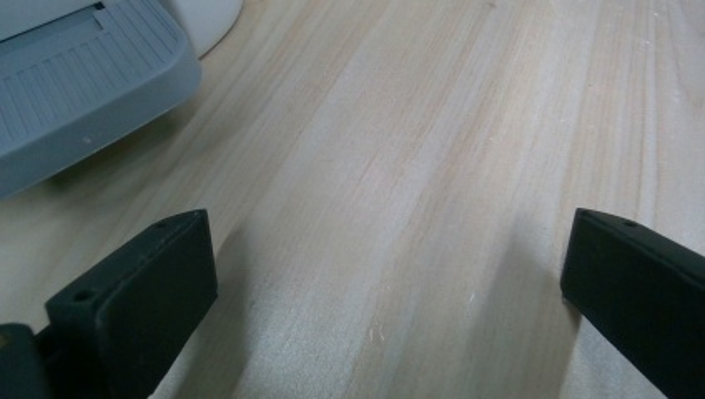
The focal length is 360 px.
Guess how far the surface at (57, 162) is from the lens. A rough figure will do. 9 cm
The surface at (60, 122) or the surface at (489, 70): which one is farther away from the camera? the surface at (489, 70)
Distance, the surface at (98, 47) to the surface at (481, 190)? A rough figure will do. 11 cm
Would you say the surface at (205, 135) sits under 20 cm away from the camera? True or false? true
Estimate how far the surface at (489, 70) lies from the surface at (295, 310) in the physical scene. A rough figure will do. 11 cm
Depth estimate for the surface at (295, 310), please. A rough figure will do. 9 cm
